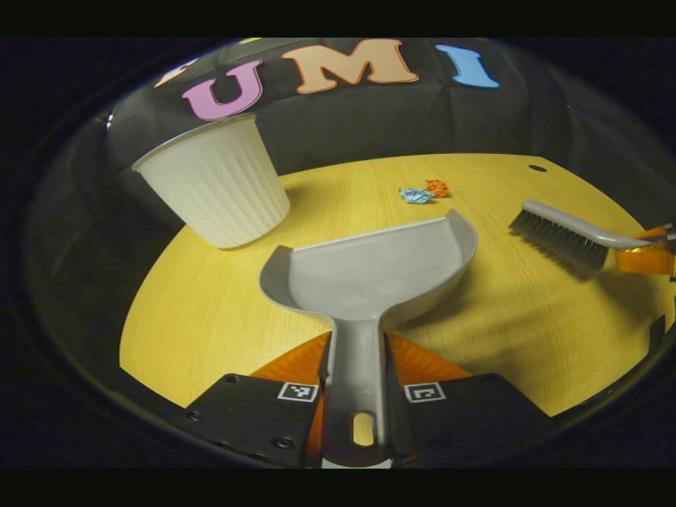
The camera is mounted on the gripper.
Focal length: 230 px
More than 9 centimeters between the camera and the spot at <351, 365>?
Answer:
Yes.
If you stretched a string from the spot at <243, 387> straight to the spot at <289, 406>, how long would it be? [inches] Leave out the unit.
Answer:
0.9
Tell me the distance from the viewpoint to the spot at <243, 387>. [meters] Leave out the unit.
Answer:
0.071
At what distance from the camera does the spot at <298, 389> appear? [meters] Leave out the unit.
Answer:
0.073
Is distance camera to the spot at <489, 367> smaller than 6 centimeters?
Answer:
No.
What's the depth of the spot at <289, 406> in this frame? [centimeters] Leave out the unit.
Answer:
6.2
